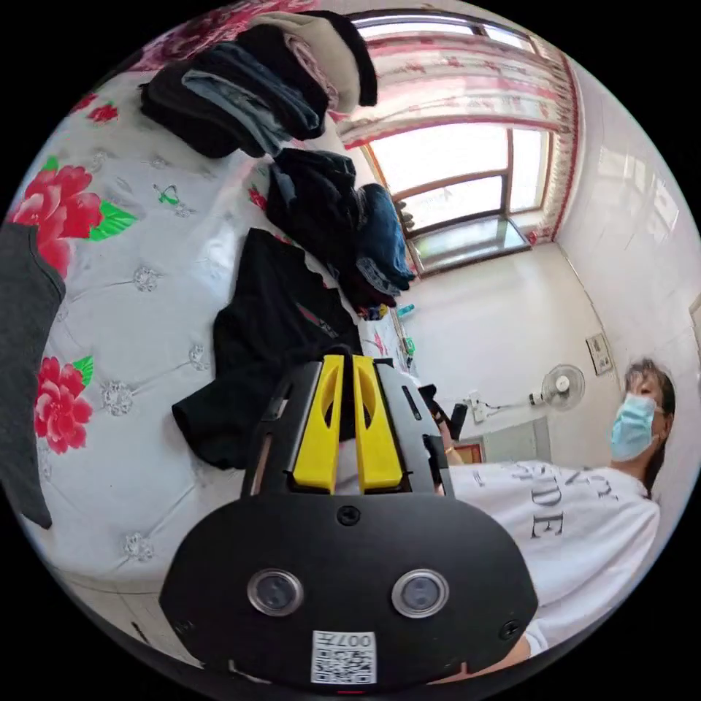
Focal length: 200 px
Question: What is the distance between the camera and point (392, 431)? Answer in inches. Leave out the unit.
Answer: 3.1

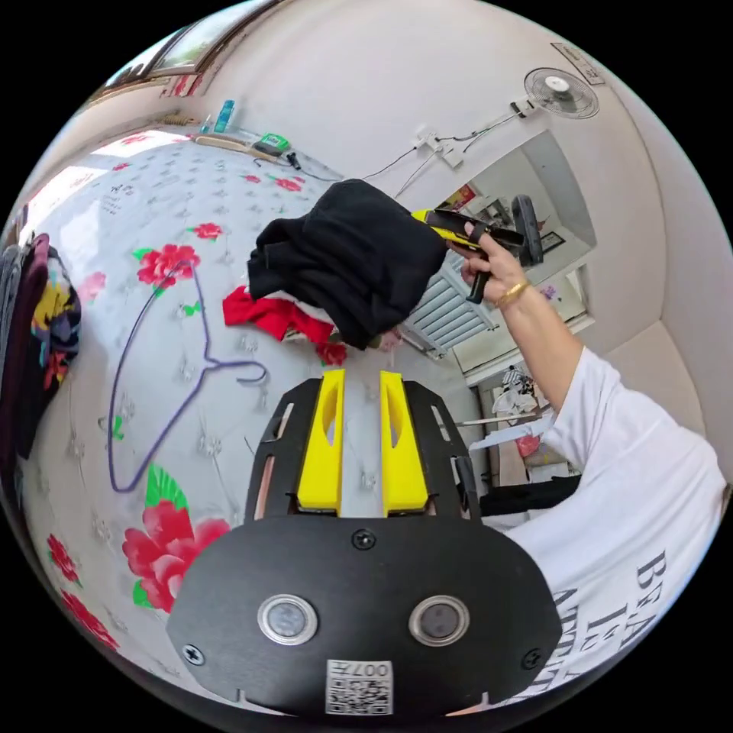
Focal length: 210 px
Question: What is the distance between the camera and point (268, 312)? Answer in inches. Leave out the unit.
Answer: 12.9

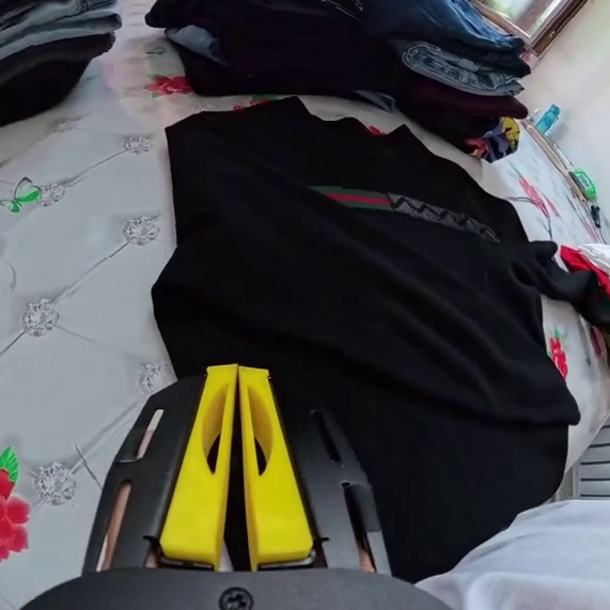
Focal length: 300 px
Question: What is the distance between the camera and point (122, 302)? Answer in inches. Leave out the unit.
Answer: 8.7

